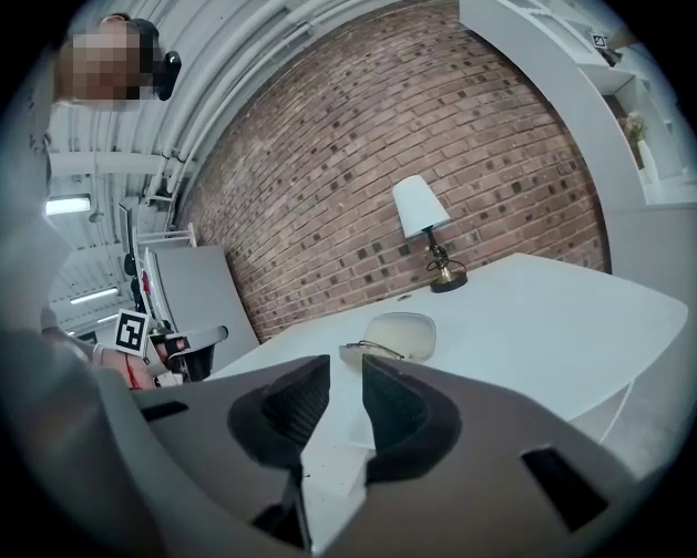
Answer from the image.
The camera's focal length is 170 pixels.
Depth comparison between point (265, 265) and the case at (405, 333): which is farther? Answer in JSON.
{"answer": "point (265, 265)"}

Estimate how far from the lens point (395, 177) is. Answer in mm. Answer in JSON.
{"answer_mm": 616}

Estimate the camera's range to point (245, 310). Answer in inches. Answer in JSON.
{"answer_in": 48.1}

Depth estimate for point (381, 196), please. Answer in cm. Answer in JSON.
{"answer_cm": 65.6}

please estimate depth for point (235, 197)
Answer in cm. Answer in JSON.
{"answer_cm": 101.4}

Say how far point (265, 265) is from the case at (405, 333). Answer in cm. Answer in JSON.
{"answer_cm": 99.9}

